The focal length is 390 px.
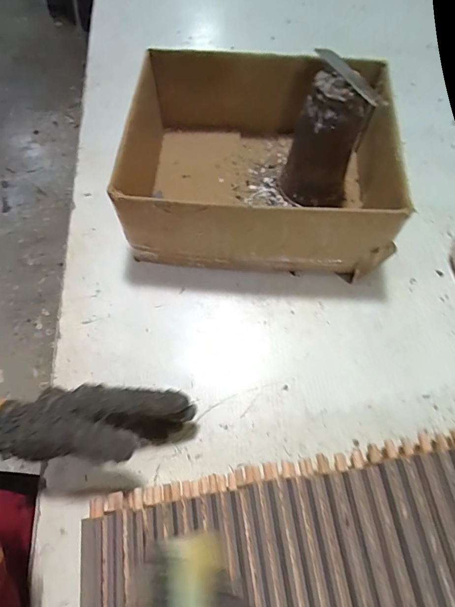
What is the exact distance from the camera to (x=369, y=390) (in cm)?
44.5

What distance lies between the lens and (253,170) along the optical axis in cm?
57.5

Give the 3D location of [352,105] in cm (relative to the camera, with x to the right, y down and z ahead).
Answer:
(13.5, -21.3, 42.1)

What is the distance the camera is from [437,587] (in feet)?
1.070

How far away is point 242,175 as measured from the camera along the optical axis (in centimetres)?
57.4

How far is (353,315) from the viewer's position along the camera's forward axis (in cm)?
48.5

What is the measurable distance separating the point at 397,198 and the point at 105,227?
0.366 metres

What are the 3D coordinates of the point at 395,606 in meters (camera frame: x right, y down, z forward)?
(0.137, 0.247, 0.320)

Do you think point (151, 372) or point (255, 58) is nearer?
point (151, 372)

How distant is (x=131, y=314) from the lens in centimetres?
48.3

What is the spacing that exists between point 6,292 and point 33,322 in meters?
0.171

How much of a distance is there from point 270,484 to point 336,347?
181 mm

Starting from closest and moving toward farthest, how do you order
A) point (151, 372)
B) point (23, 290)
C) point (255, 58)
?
point (151, 372)
point (255, 58)
point (23, 290)

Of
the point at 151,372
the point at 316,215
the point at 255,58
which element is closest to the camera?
the point at 316,215

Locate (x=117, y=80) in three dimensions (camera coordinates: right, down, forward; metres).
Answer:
(-0.172, -0.350, 0.614)

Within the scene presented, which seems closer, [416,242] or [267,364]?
[267,364]

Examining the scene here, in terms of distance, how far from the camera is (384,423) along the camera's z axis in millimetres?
430

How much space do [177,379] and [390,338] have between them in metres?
0.260

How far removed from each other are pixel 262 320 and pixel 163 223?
166 millimetres

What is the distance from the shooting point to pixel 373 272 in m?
0.508

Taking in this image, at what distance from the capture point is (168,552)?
0.288m

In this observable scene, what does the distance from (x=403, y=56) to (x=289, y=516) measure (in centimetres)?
76.2

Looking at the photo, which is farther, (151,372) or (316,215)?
(151,372)
